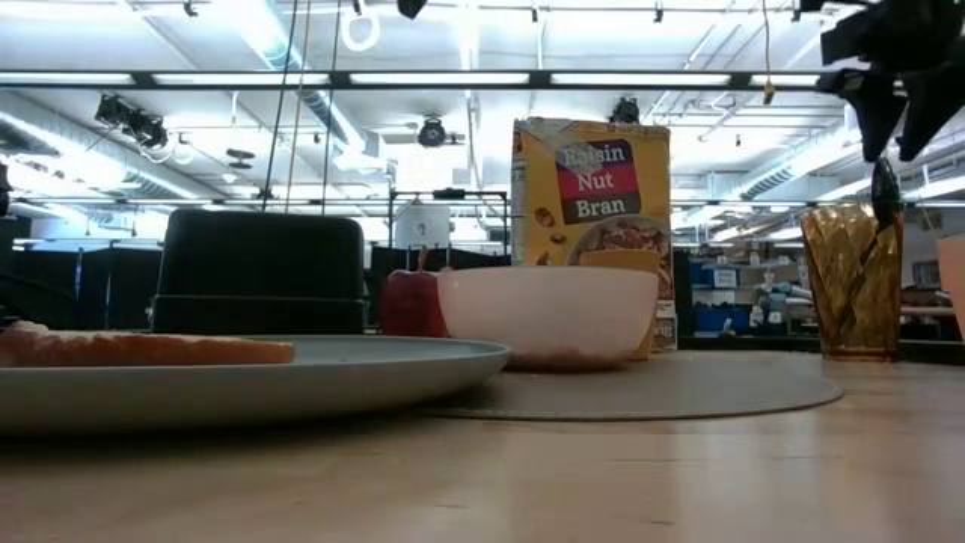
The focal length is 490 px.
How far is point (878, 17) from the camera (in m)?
0.414
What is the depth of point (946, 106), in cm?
43.6
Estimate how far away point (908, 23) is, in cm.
41.3
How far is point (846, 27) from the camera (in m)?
0.436
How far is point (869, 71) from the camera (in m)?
0.487
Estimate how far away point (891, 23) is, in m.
0.412
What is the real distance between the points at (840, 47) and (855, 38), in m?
0.015
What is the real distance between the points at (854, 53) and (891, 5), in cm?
4.1
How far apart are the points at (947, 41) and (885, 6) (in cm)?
5.4
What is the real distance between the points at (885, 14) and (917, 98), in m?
0.083
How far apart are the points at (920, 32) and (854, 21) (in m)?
0.057
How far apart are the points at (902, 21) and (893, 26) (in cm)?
0.8
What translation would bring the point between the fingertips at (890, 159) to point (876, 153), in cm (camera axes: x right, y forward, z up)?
0.1, 1.7, 1.0
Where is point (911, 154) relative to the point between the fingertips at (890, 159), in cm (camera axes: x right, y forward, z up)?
0.0, -2.4, -0.1
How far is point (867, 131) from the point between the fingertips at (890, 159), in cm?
3.6
